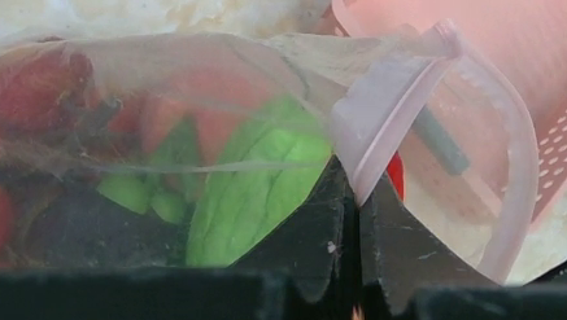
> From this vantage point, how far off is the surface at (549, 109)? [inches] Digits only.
19.0
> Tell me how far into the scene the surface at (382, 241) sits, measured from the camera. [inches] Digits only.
3.6
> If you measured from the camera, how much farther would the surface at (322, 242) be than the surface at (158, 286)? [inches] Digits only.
2.2
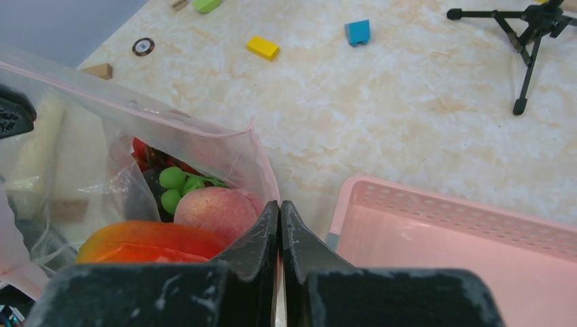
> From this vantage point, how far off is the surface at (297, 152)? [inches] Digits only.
16.0
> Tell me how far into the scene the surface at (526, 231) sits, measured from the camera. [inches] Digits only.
11.2
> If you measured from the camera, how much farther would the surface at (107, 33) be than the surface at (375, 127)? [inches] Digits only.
5.5
